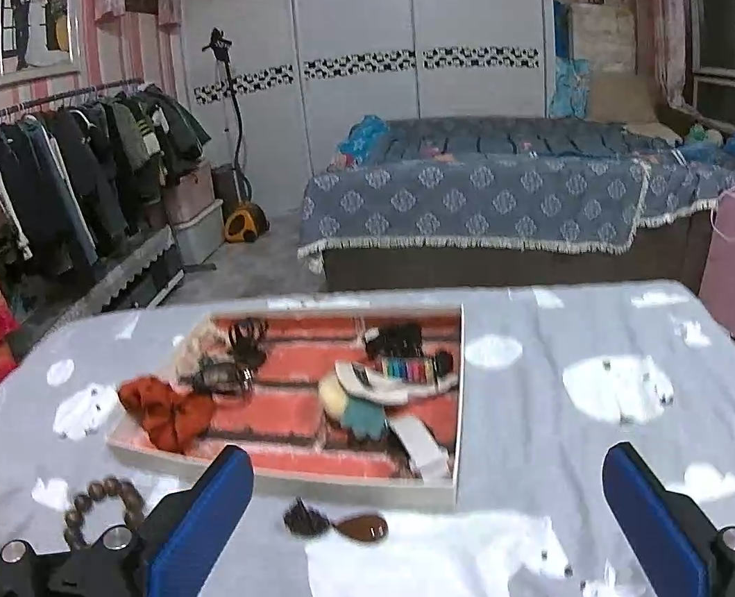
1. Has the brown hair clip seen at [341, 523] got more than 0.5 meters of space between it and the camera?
no
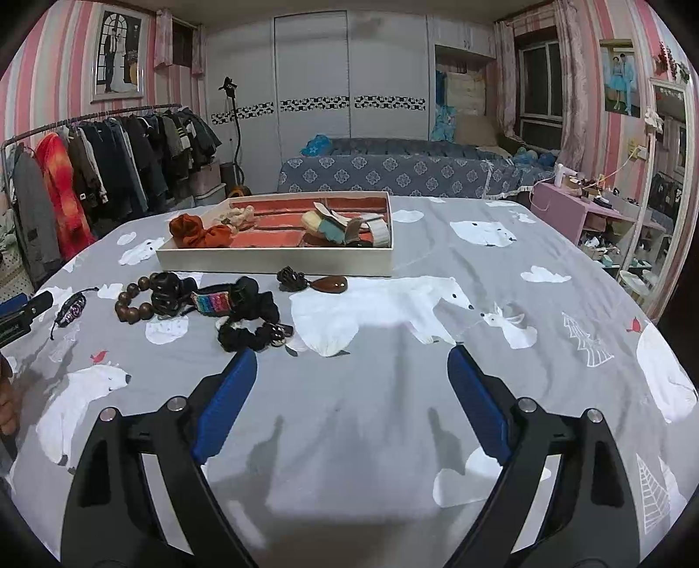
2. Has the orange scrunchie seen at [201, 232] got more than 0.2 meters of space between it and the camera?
yes
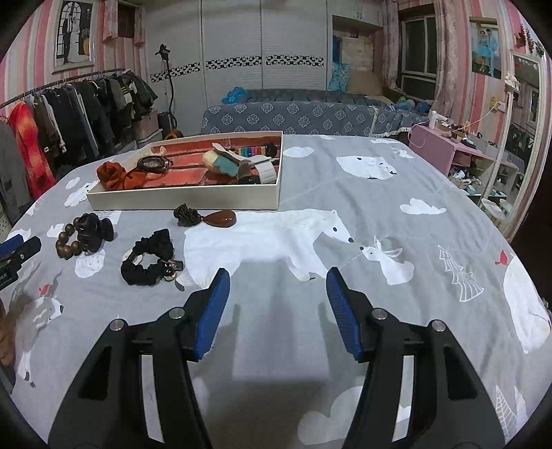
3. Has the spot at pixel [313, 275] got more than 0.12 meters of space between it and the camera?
yes
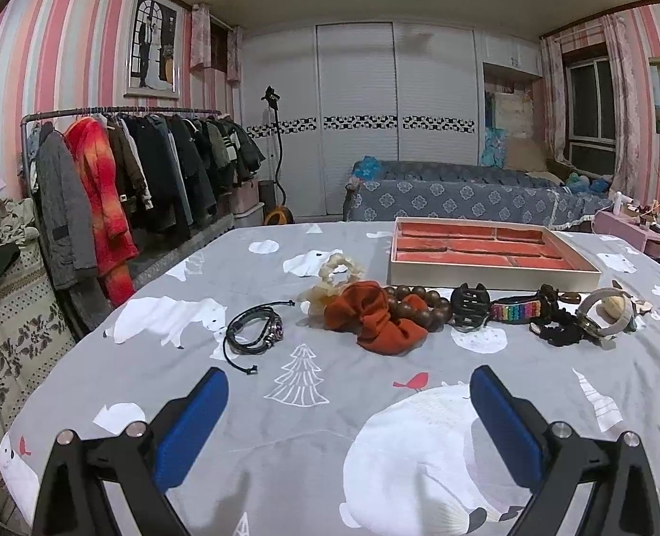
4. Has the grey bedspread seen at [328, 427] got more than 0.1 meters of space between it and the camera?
yes
